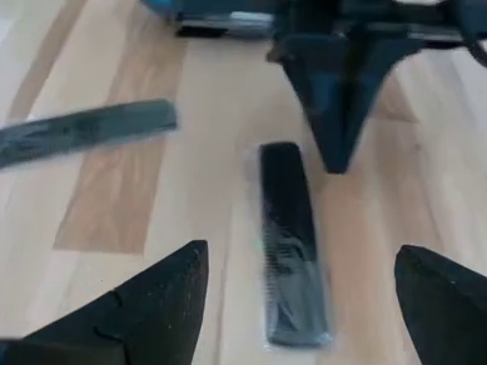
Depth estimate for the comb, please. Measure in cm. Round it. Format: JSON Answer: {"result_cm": 22}
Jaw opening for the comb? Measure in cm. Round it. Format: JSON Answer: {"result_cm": 3}
